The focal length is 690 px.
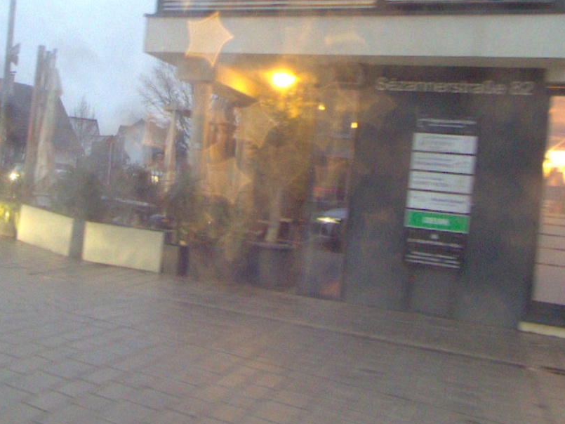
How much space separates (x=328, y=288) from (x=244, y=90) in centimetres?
328

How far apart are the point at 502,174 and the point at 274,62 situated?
3020 millimetres

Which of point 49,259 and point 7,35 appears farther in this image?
point 7,35

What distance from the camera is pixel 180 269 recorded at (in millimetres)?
9529

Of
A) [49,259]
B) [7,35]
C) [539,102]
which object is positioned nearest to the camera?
[539,102]

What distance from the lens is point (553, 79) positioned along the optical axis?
28.0ft

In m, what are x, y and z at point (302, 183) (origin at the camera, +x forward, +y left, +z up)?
(10.64, -0.27, 0.41)

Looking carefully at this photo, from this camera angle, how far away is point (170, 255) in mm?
9616

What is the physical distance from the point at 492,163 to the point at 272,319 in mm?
3242

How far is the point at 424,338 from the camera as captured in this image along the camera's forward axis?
24.9ft

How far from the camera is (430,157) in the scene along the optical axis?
8.79 meters

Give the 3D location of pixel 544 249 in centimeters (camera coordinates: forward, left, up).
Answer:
(874, -294, -40)

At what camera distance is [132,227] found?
1001cm

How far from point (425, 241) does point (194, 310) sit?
3.11 meters

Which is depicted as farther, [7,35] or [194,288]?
[7,35]

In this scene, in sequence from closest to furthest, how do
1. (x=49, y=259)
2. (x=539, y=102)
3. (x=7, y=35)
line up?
(x=539, y=102), (x=49, y=259), (x=7, y=35)

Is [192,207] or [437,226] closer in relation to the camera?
[437,226]

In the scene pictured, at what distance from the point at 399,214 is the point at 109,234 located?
3959 millimetres

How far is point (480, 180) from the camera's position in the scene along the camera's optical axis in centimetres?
871

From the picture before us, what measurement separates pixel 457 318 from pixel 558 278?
3.89ft

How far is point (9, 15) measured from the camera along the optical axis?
37.2ft

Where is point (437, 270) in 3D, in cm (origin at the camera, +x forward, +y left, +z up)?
(880, -179, -66)

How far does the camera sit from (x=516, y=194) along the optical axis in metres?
8.61
